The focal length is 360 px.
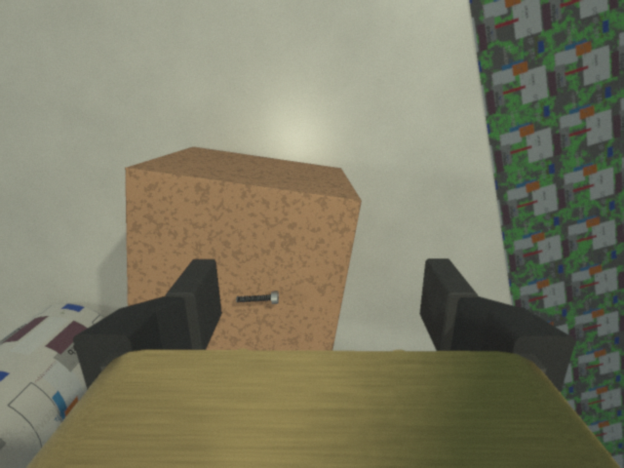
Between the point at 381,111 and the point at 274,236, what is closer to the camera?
the point at 274,236

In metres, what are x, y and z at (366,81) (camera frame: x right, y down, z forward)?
(0.032, -0.091, 0.217)

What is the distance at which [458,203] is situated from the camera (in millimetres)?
242

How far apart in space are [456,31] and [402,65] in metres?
0.035

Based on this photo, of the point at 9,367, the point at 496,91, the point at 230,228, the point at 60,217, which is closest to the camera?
the point at 230,228

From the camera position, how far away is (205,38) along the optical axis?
0.684ft

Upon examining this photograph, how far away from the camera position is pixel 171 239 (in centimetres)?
15.1

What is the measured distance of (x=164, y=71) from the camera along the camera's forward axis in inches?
8.42

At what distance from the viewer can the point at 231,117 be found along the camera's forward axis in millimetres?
223

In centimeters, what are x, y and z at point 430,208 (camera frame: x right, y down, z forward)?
(7.9, -1.7, 24.3)

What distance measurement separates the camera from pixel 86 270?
254mm

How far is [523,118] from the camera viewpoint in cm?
110.8

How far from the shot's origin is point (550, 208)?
120.1cm

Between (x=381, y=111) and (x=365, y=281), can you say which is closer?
(x=381, y=111)

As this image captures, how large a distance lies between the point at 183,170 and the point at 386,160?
0.428ft

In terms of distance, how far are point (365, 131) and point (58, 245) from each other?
0.219 meters

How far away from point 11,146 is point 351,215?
223 mm

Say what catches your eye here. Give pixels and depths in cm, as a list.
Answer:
- bolt (259,297): 15.6 cm
- box (249,241): 15.1 cm
- can (39,379): 19.8 cm
